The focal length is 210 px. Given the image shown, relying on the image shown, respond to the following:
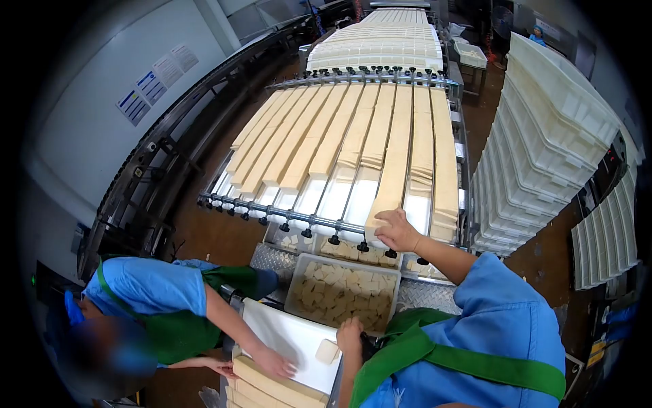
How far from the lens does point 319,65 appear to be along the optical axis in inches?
57.05

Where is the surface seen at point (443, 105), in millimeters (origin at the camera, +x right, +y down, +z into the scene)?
(503, -487, 763)

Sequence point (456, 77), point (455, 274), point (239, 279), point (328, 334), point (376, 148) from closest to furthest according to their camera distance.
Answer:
point (455, 274)
point (328, 334)
point (376, 148)
point (239, 279)
point (456, 77)

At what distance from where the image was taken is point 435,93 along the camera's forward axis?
82.2cm

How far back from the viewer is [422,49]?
111.2 cm

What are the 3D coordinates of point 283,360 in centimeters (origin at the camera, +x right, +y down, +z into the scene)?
(-14.8, 43.8, 49.3)

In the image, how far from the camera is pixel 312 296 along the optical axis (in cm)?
118.3

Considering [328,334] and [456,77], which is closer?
[328,334]

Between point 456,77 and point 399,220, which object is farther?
point 456,77

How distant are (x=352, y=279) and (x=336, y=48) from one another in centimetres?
181.2

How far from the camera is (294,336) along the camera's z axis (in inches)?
23.35

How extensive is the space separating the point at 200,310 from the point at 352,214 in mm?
559

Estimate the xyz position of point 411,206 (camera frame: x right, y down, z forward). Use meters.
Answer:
(0.253, -0.020, 0.636)

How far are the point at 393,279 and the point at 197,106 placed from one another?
4.405 m

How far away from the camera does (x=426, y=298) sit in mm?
1285

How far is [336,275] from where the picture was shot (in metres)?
1.272

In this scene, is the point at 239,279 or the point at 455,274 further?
the point at 239,279

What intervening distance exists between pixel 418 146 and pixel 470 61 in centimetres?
257.3

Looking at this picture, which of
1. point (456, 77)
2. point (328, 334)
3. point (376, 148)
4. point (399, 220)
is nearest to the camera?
point (399, 220)

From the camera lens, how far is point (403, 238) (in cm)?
50.9

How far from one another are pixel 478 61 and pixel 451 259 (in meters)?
2.943

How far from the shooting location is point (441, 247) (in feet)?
1.549

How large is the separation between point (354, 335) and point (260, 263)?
1.379 m
